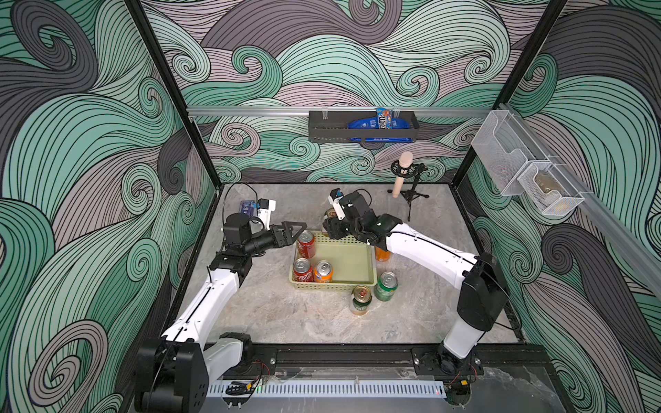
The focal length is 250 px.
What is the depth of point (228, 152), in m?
1.16
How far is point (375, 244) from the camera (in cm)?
59.5
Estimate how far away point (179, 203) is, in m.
0.97
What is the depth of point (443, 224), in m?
1.09
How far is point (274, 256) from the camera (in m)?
0.98
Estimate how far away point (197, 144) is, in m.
1.07
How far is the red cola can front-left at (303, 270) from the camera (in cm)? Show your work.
Real span ≈ 8.2 cm
Edge pixels: (303, 257), (303, 282)
Span in the image = 282 − 257 = 25 px
Depth = focal length × real span ÷ span in the image = 250 × 8.2 ÷ 25 = 82.0 cm
